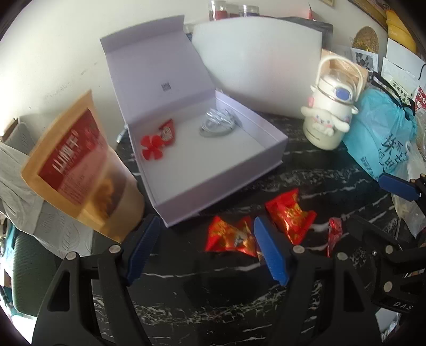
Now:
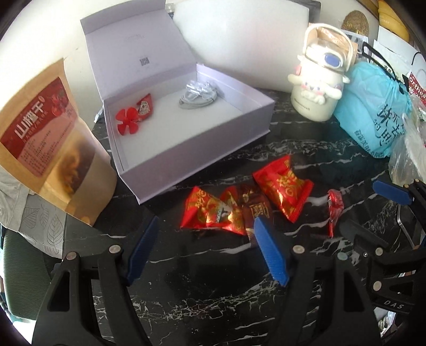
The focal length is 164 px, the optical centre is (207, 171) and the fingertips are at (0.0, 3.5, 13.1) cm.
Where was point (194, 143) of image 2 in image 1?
[218, 179]
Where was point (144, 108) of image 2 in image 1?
[167, 134]
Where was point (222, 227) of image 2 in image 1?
[238, 249]
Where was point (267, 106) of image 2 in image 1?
[281, 142]
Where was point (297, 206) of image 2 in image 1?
[301, 233]
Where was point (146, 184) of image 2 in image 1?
[174, 211]
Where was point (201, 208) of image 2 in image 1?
[223, 236]
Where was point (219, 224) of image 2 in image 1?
[236, 248]
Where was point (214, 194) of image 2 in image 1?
[232, 223]
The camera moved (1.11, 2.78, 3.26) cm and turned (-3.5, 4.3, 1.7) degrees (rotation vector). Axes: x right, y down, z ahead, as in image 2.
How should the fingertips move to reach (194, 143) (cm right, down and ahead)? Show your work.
Same point in image 1: (218, 179)
Lens distortion: small
With the camera's turn undone = (218, 179) rotated by (3.5, -4.3, -1.7) degrees = (206, 169)
Parallax in y = 169 - 143 = 26 px
Pixels from centre = 169 - 171 = -2 px
Depth = (focal length × move down - pixels from centre × move ahead) / parallax = (164 × 2.78 - (-2) × 3.26) / 26 = (455.92 - (-6.52)) / 26 = 462.44 / 26 = 17.8 cm
Right of the camera = (x - centre x) × depth / focal length = (194 - 207) × 17.8 / 164 = -1.4 cm
Down from the camera = (y - centre y) × depth / focal length = (143 - 171) × 17.8 / 164 = -3.0 cm
From the fingertips = (right, down, depth) - fingertips = (-1.4, -3.0, 17.8) - (0.0, 3.5, 13.1) = (-1.4, -6.5, 4.7) cm
Would closing now pinch that exact spot? no
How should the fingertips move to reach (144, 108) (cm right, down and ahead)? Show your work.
Same point in image 1: (167, 134)
Lens distortion: too large to triangulate
Depth by eye ≈ 29.2 cm
Right of the camera ≈ -12.5 cm
Down from the camera ≈ -12.5 cm
From the fingertips = (right, down, depth) - fingertips = (-12.5, -12.5, 29.2) - (0.0, 3.5, 13.1) = (-12.5, -16.0, 16.1) cm
Would closing now pinch that exact spot? no
